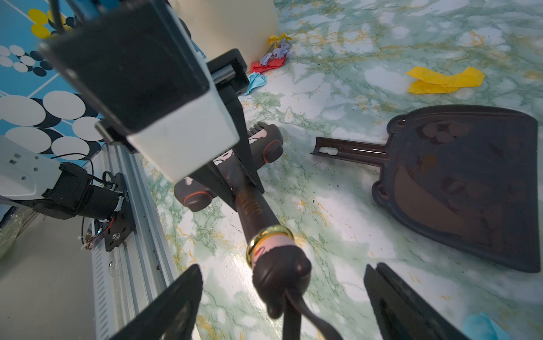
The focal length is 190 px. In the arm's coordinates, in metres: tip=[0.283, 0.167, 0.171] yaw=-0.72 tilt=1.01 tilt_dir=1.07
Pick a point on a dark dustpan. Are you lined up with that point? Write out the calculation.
Dark dustpan: pixel (459, 182)
Spot straight below the gripper: (284, 272)
Error right in the picture ≈ 0.159 m
Error up in the picture ≈ 0.085 m
Picture right, in the arm's axes = (cos(yaw), sin(yaw)) = (cos(-0.72), sin(-0.72)) = (0.752, -0.659)
Picture up, in the arm's axes = (-sin(yaw), cos(yaw)) = (0.659, 0.752)
Move = error right × picture right + error up × picture up = 0.159 × (0.752, -0.659) + 0.085 × (0.659, 0.752) = (0.176, -0.041) m
New position = tip + move = (0.283, 0.167) + (0.176, -0.041) = (0.459, 0.126) m
Distance to move = √(0.176² + (-0.041)²) = 0.181 m
Lined up (within 0.02 m)? 0.181 ≥ 0.02, so no
